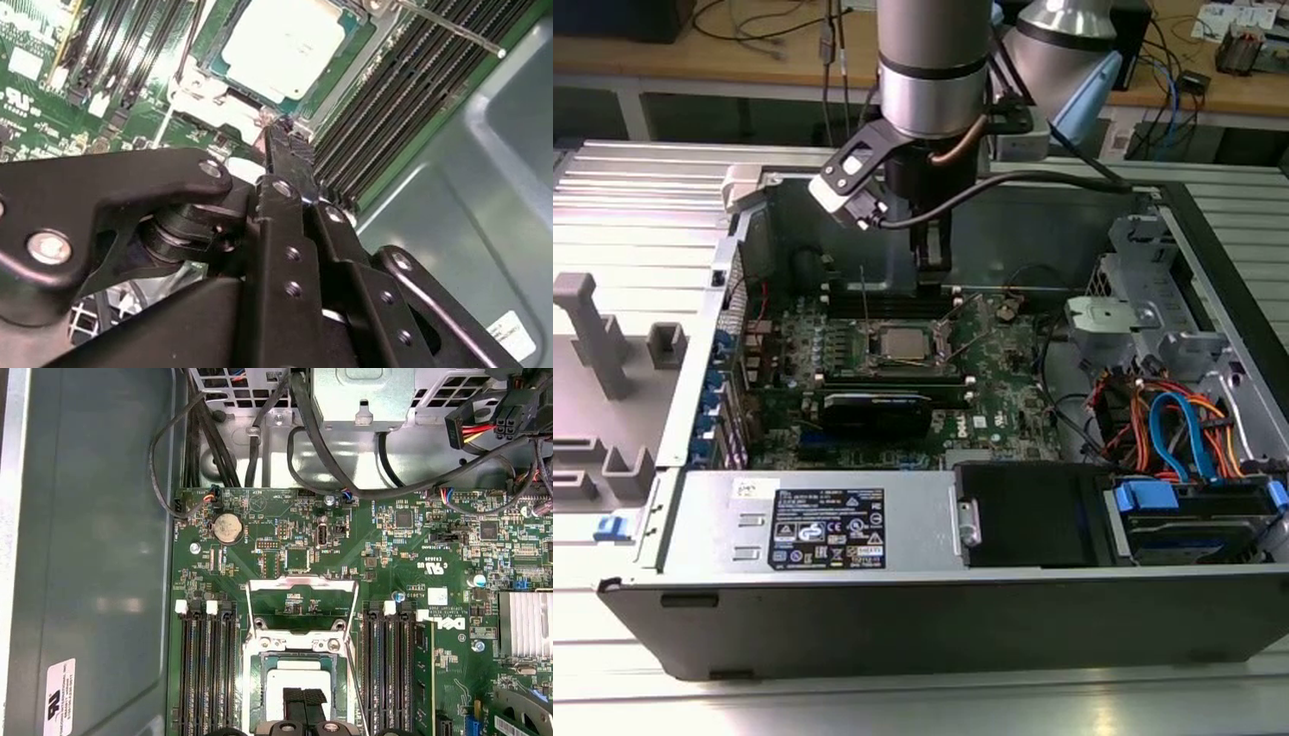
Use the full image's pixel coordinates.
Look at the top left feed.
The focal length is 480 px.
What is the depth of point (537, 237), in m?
0.163
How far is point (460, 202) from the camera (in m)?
0.204
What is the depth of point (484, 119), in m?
0.217
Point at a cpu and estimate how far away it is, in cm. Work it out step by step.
Position in the image: (293, 39)
Opposite edges: (242, 14), (324, 70)
Span in the image = sqrt((324 - 242)^2 + (70 - 14)^2) = 99 px
Real span: about 4.3 cm
Depth = focal length * real span / span in the image = 480 * 4.3 / 99 = 20.8 cm
